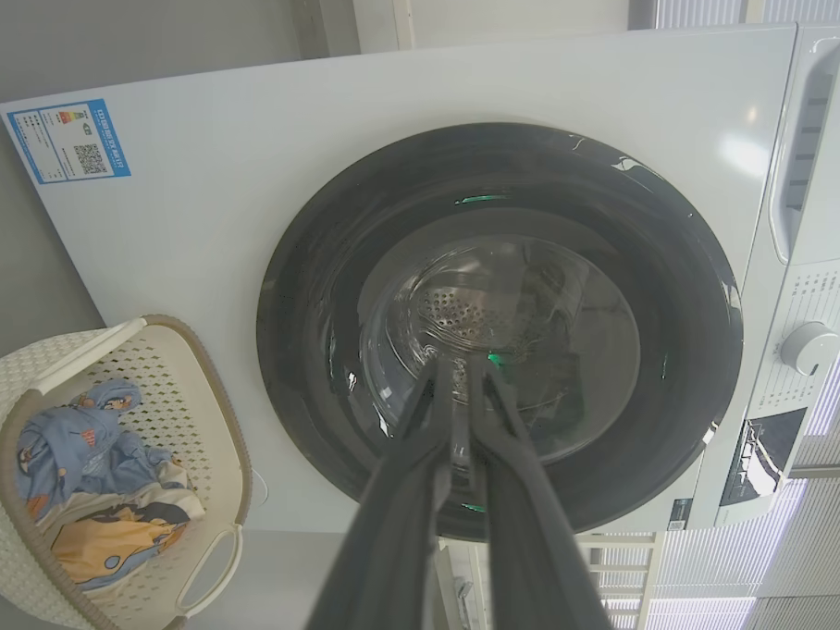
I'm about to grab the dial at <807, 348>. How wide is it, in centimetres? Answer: Approx. 5.2 cm.
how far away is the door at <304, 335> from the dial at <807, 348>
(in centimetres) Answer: Approx. 48.2 cm.
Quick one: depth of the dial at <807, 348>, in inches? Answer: Approx. 16.9 in.
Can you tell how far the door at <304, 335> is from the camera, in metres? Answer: Approx. 0.435 m.
